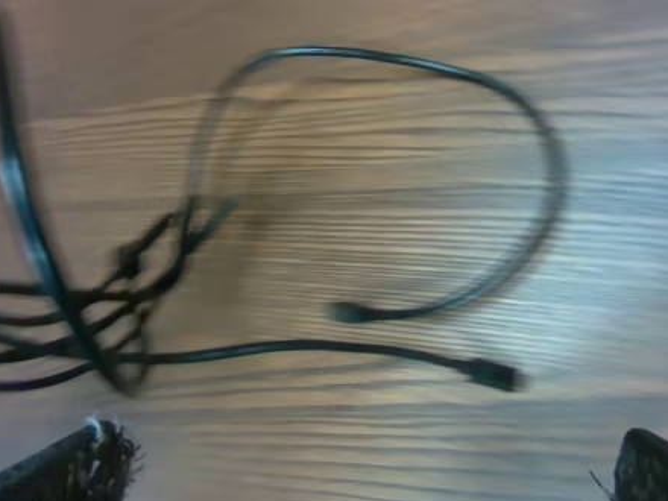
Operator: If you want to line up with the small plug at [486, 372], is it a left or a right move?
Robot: The answer is right.
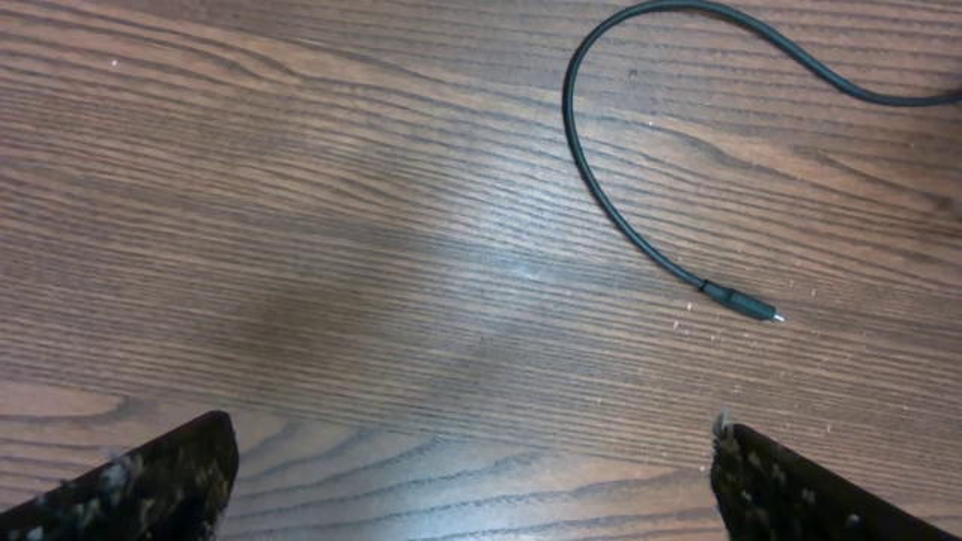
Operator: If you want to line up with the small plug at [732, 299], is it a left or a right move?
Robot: The answer is right.
